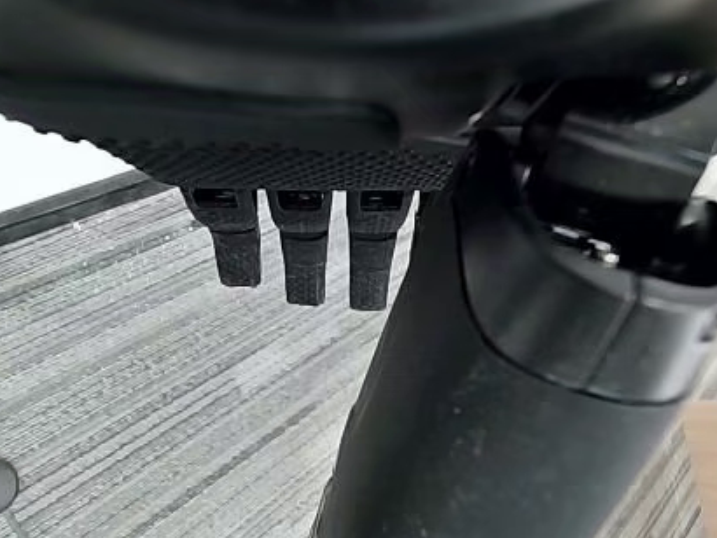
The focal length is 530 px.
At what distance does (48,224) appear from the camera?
1.810 ft

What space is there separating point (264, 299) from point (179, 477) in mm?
224

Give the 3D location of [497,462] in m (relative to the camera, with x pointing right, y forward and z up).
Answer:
(0.017, 0.064, -0.023)

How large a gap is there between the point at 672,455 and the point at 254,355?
95.3cm

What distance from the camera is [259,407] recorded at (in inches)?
25.45

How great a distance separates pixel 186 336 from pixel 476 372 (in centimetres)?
59.2

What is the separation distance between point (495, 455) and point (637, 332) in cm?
2.2

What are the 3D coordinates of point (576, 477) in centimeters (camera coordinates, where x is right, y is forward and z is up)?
(2.6, 6.3, -2.5)

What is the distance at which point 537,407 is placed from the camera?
0.197ft

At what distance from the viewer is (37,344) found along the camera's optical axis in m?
0.53

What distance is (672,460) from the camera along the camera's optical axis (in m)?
1.12

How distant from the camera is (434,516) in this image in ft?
0.23

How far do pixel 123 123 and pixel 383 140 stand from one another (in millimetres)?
29

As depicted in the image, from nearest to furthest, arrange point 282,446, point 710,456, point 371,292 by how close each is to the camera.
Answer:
point 371,292, point 282,446, point 710,456

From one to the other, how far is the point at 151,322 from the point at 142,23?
58.9cm

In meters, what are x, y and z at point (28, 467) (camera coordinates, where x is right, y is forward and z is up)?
(-0.319, 0.514, -0.193)

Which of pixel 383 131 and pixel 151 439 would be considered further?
pixel 151 439

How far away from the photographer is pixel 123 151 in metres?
0.08

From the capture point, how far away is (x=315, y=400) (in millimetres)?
689

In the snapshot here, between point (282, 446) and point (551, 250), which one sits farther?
point (282, 446)

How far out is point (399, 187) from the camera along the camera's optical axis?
8.9cm

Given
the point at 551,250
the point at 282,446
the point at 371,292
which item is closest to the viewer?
the point at 551,250

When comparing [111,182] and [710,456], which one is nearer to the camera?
[111,182]
